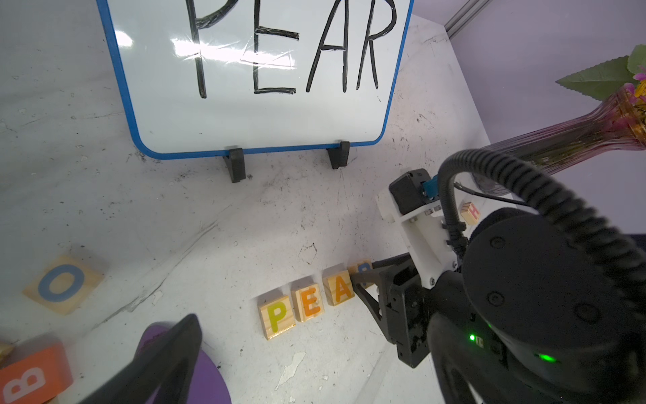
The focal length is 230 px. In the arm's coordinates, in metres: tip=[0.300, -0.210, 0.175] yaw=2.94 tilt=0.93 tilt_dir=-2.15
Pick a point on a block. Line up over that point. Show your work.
Block: pixel (277, 313)
Going straight down, the gripper lands at: (248, 307)
Offset right in the picture: about 0.026 m
Offset up in the picture: about -0.005 m
Picture right, in the arm's axes = (cos(yaw), sin(yaw)) = (cos(2.94), sin(2.94)) = (-0.980, 0.200)
Picture up, in the arm's axes = (-sin(yaw), cos(yaw)) = (-0.200, -0.980)
Move = offset right * picture right + offset up * picture up = 0.026 * (-0.980, 0.200) + (-0.005) * (-0.200, -0.980) = (-0.024, 0.010) m
Goal = tip + move = (0.300, -0.210) + (-0.024, 0.010) = (0.276, -0.200) m
Distance to move = sqrt((-0.024)^2 + 0.010^2) = 0.026 m
Already lined up (within 0.02 m)? 0.026 >= 0.02, so no
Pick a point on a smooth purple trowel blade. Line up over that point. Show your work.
Smooth purple trowel blade: pixel (207, 390)
Going straight down, the gripper lands at: (248, 307)
Offset right in the picture: about -0.030 m
Offset up in the picture: about -0.053 m
Picture right, in the arm's axes = (cos(yaw), sin(yaw)) = (cos(2.94), sin(2.94)) = (-0.980, 0.200)
Picture up, in the arm's axes = (-sin(yaw), cos(yaw)) = (-0.200, -0.980)
Move = offset right * picture right + offset up * picture up = -0.030 * (-0.980, 0.200) + (-0.053) * (-0.200, -0.980) = (0.040, 0.046) m
Goal = tip + move = (0.300, -0.210) + (0.040, 0.046) = (0.340, -0.164) m
Distance to move = sqrt(0.040^2 + 0.046^2) = 0.061 m
Already lined up (within 0.02 m)? 0.061 >= 0.02, so no
